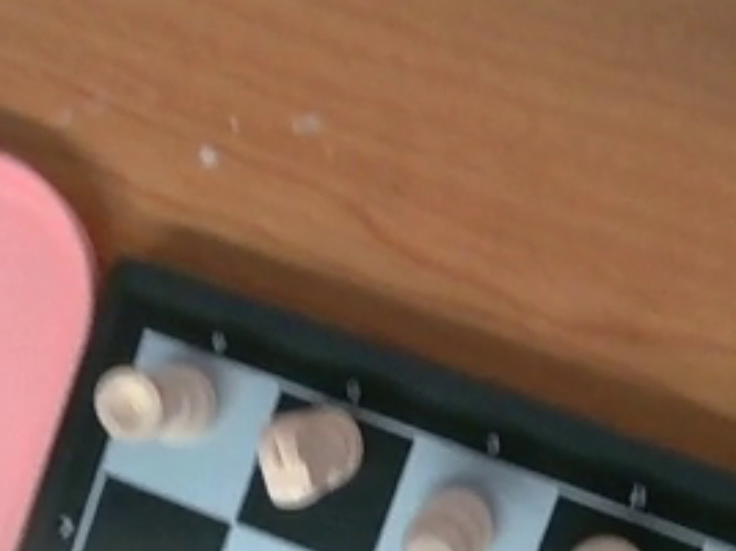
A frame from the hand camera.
**How far away from the viewer does the point at (519,117) sit? (Unit: mm) Roughly is fine.**
246mm.

**I want to know how far the point at (128,232) is from the point at (141,202). (Unit: mm) Roughly is fine.**
8mm.

**What is the distance between the camera and the point at (649,61)? (Unit: mm) Roughly is fine.**
242mm.

**does the point at (141,202) exceed 200mm in distance from the camera**
Yes.

